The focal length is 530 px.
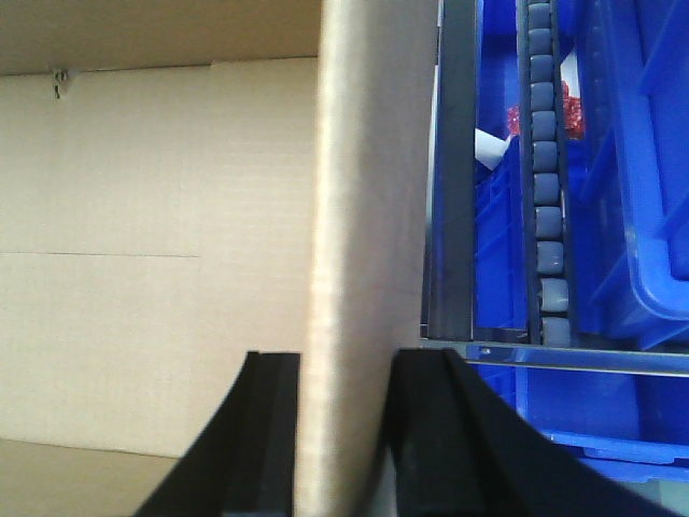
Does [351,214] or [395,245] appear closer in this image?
[351,214]

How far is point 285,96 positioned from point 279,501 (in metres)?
0.29

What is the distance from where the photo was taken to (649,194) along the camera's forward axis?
0.29 meters

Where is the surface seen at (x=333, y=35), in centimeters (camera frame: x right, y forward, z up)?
(-0.2, 8.0, 3.1)

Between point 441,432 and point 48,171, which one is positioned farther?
point 48,171

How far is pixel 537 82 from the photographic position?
0.55 meters

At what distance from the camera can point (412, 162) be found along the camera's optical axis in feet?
0.39

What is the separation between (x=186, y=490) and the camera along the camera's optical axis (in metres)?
0.07

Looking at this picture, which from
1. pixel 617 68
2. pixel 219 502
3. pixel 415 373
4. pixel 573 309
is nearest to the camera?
pixel 219 502

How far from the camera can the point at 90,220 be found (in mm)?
360

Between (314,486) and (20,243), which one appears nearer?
(314,486)

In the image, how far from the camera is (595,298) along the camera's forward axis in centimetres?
42.6

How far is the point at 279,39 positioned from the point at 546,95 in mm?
333

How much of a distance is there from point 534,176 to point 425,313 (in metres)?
0.18

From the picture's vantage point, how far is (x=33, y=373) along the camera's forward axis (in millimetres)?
357

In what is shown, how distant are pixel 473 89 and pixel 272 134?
0.23 metres

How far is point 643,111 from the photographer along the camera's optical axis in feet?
1.05

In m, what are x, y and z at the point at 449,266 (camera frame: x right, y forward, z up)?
(0.084, 0.426, -0.021)

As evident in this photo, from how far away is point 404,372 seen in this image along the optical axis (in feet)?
0.33

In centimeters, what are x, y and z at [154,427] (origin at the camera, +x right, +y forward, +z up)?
(-11.7, 33.2, -11.5)

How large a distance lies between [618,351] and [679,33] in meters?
0.23

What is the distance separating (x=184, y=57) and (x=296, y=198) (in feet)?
0.38

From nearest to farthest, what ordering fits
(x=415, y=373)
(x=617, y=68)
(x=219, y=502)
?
(x=219, y=502) < (x=415, y=373) < (x=617, y=68)
